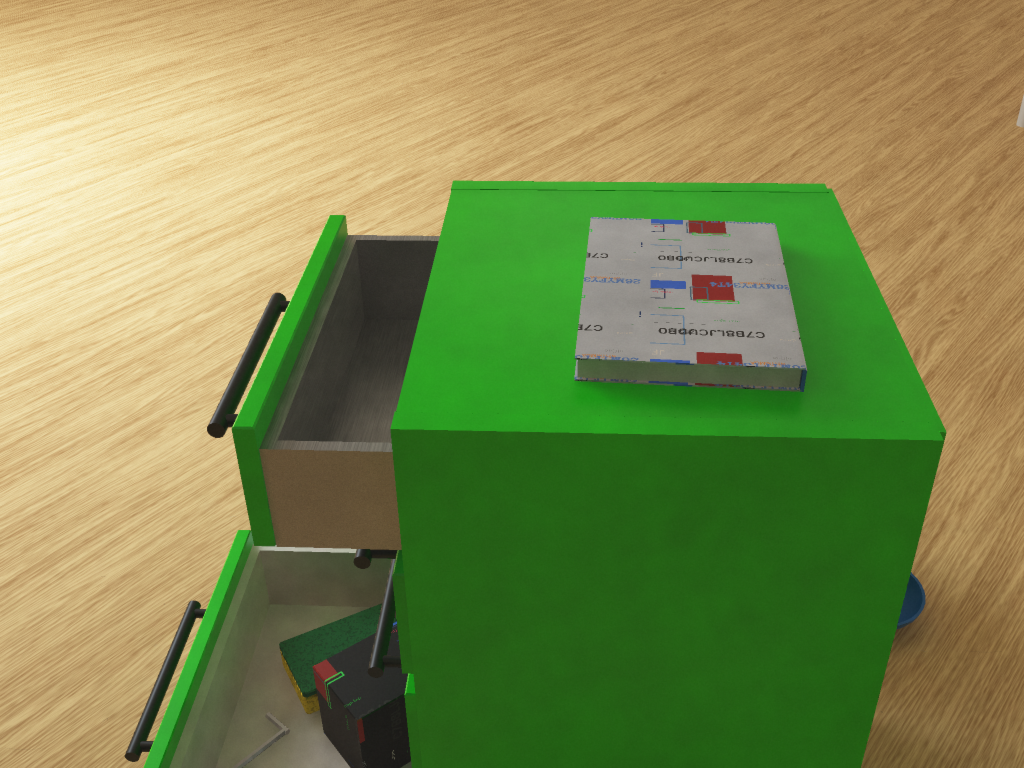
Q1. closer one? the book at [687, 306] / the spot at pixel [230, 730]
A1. the book at [687, 306]

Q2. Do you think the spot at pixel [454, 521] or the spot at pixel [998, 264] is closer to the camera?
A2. the spot at pixel [454, 521]

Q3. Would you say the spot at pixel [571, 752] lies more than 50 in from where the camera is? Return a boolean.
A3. false

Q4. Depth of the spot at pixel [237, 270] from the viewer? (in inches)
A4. 70.9 in

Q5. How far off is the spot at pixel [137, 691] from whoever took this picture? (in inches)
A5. 41.8 in

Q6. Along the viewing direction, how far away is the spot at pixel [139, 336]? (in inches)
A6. 64.1 in

